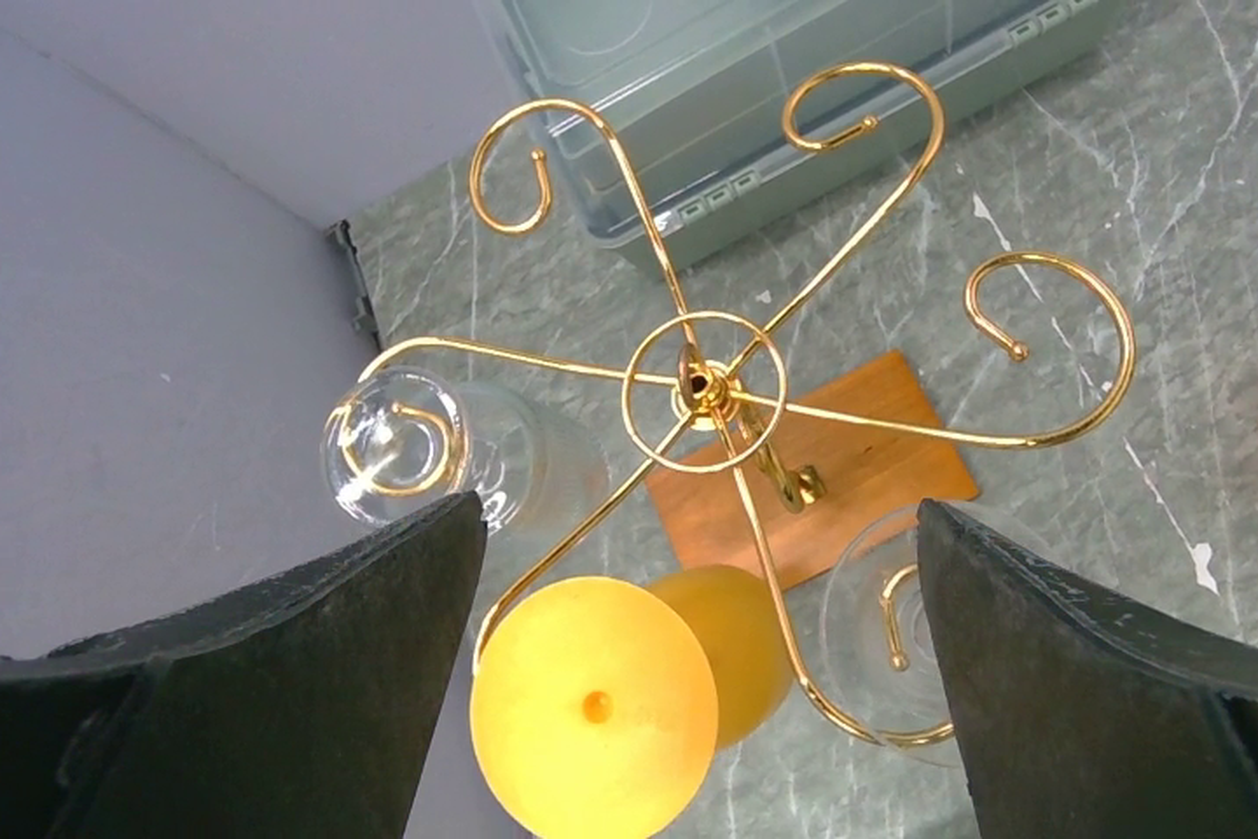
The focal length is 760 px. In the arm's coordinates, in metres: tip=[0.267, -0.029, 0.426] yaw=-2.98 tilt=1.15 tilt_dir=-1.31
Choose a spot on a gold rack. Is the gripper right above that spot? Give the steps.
Gold rack: pixel (715, 402)
Spot straight below the gripper: (847, 591)
Offset right in the image ≈ -0.019 m
Offset up in the image ≈ 0.050 m
Image right, in the arm's axes = (cos(yaw), sin(yaw)) = (cos(-2.98), sin(-2.98)) = (-0.987, -0.161)
Image up, in the arm's axes = (-sin(yaw), cos(yaw)) = (0.161, -0.987)
Move = offset right · image right + offset up · image up = -0.019 · (-0.987, -0.161) + 0.050 · (0.161, -0.987) = (0.027, -0.046) m
Target = tip + move = (0.267, -0.029) + (0.027, -0.046) = (0.294, -0.075) m
Length of the move = √(0.027² + (-0.046)²) = 0.053 m
Lined up (within 0.02 m)? 0.053 ≥ 0.02, so no
